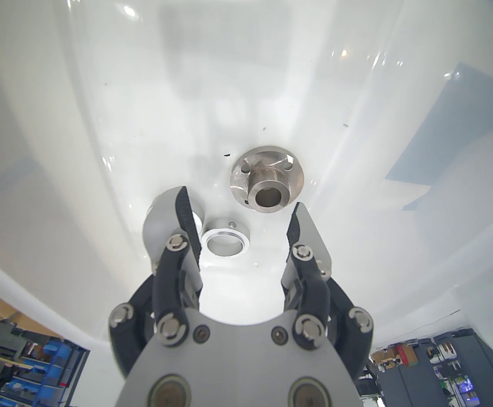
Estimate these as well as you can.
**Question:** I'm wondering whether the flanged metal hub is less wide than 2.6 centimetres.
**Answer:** No

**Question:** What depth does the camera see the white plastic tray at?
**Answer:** About 11.6 centimetres

